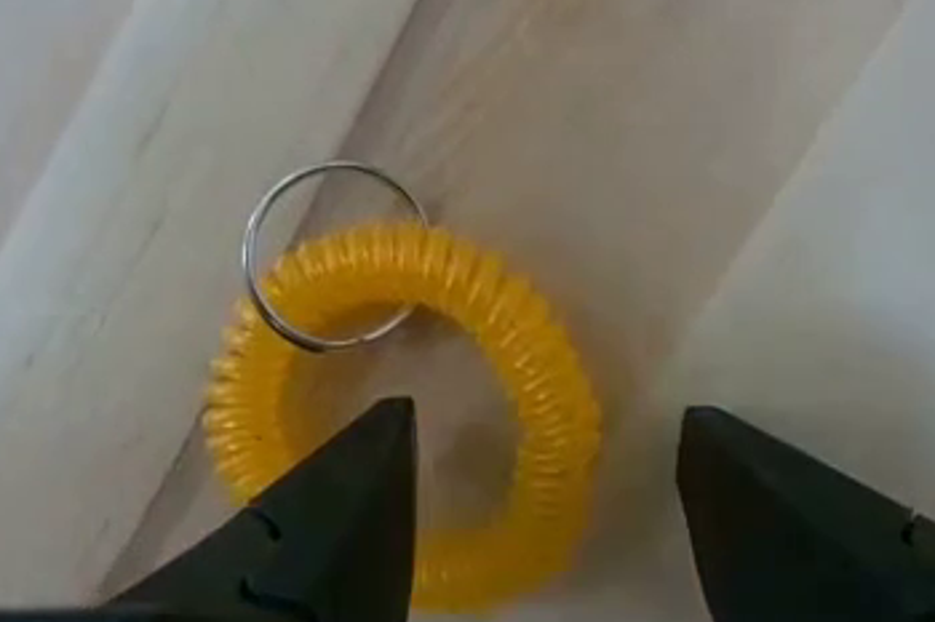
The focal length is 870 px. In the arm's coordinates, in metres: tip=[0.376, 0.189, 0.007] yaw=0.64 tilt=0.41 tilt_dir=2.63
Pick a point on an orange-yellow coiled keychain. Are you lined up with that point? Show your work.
Orange-yellow coiled keychain: pixel (388, 265)
Where the gripper would land: (563, 444)
Offset right in the picture ≈ -0.018 m
Offset up in the picture ≈ 0.022 m
Picture right, in the arm's axes = (cos(yaw), sin(yaw)) = (cos(0.64), sin(0.64)) = (0.802, 0.597)
Picture up, in the arm's axes = (-sin(yaw), cos(yaw)) = (-0.597, 0.802)
Move = offset right × picture right + offset up × picture up = -0.018 × (0.802, 0.597) + 0.022 × (-0.597, 0.802) = (-0.028, 0.007) m
Goal = tip + move = (0.376, 0.189) + (-0.028, 0.007) = (0.348, 0.196) m
Distance to move = √((-0.028)² + 0.007²) = 0.029 m
Lined up (within 0.02 m)? 0.029 ≥ 0.02, so no
